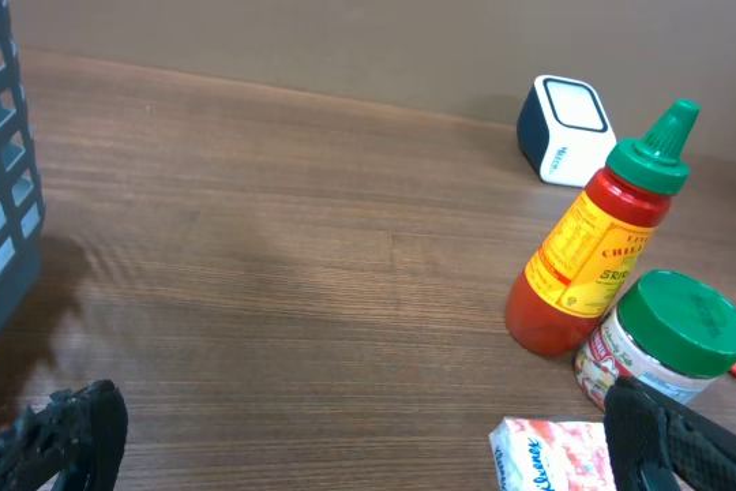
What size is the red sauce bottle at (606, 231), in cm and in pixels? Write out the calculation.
True size ≈ 18.0 cm
Edge pixels: (523, 346), (698, 108)
Size in pixels = √((698 − 523)² + (346 − 108)²) = 295 px
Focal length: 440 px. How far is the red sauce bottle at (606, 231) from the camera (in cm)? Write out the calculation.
Depth = focal length × true size ÷ size in pixels = 440 × 18.0 ÷ 295 = 26.8 cm
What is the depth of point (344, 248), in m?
0.367
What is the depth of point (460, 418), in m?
0.271
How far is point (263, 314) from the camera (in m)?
0.302
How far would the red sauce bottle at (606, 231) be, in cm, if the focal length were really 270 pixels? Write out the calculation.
Depth = focal length × true size ÷ size in pixels = 270 × 18.0 ÷ 295 = 16.5 cm
